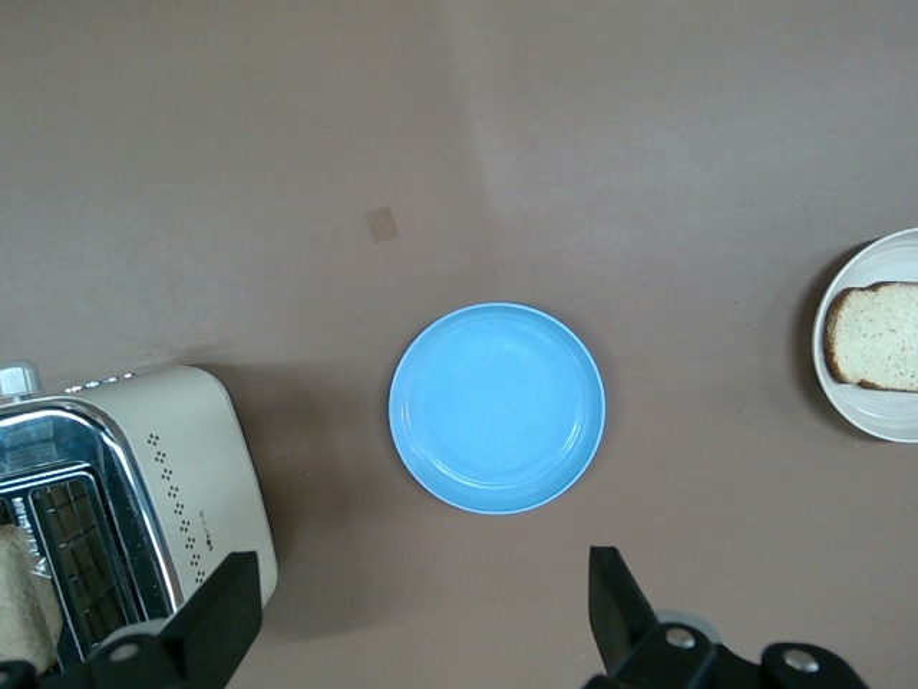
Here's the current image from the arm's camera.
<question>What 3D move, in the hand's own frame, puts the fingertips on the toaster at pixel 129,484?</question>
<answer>In the gripper's own frame, the offset from the fingertips to the toaster at pixel 129,484 is 20.7 centimetres to the left, 4.2 centimetres down and 19.1 centimetres forward.</answer>
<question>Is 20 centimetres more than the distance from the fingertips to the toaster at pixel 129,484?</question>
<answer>No.</answer>
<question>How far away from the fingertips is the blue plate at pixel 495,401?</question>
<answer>The fingertips are 36.4 centimetres from the blue plate at pixel 495,401.</answer>
